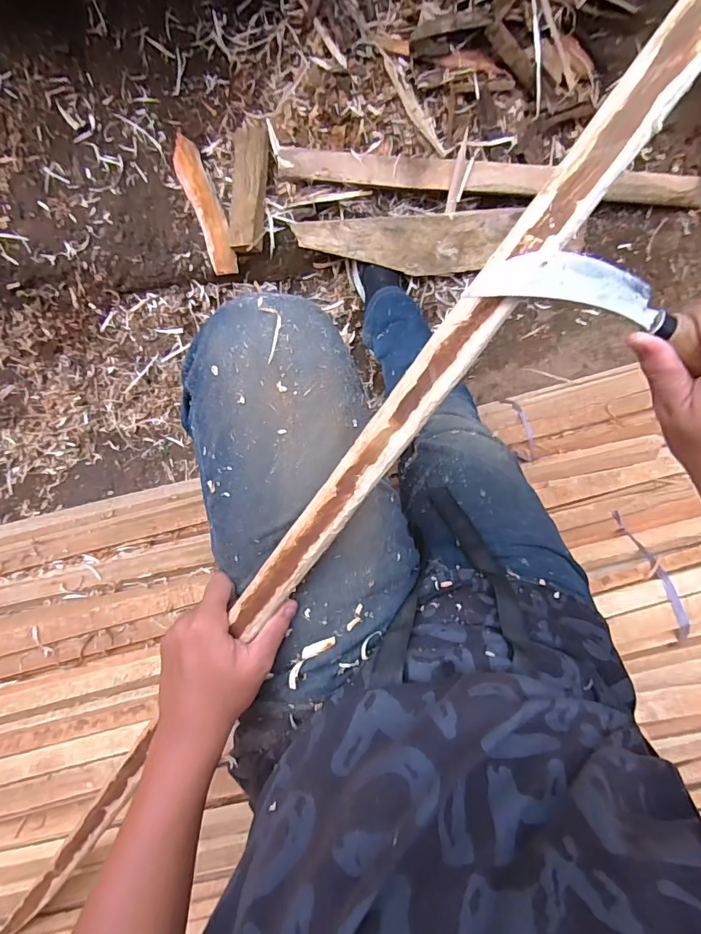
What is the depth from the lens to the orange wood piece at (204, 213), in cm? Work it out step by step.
Opposite edges: (176, 134), (232, 274)
Real span across the view ≈ 29.1 cm
Span in the image = √((232 - 176)² + (274 - 134)²) = 151 px
Focal length ≈ 470 px
Distance = focal length × real span / span in the image = 470 × 29.1 / 151 = 90.6 cm
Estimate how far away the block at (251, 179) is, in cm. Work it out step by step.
Opposite edges: (254, 121), (246, 253)
Real span across the view ≈ 24.9 cm
Span in the image = √((254 - 246)² + (253 - 121)²) = 132 px
Distance = focal length × real span / span in the image = 470 × 24.9 / 132 = 88.7 cm
